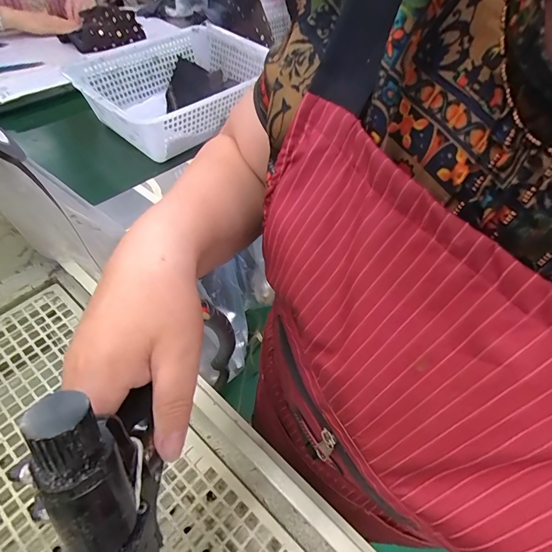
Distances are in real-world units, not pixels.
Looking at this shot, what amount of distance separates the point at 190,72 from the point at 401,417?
976 mm

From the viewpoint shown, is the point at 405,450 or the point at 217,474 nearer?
the point at 405,450

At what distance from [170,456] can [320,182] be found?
167 millimetres

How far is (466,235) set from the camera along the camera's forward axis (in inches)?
5.68

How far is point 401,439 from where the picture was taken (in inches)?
7.35

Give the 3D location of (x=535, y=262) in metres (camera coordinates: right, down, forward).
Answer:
(0.103, -0.006, 0.143)

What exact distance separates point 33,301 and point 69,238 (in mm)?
101

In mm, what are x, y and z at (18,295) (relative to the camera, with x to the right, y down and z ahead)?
(-322, 25, 450)

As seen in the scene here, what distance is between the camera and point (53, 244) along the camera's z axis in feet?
1.399

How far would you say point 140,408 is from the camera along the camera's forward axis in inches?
7.75

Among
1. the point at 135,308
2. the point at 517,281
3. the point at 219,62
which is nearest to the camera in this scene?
the point at 517,281

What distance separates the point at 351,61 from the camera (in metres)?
0.186

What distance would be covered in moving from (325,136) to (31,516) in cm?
39.3

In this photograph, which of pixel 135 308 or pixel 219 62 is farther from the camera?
pixel 219 62

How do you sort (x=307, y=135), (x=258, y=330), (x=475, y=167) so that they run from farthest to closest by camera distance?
(x=258, y=330)
(x=307, y=135)
(x=475, y=167)

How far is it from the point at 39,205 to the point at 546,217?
417 mm

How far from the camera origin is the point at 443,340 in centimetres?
16.4

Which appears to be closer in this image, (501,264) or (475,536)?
(501,264)

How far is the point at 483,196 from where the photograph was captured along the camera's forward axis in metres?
0.153

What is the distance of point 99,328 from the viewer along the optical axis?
0.179 metres

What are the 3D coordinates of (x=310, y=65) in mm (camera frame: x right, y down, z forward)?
(19, -118, 202)

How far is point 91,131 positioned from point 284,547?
1.043m

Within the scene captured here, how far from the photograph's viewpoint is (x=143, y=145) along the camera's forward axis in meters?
0.703
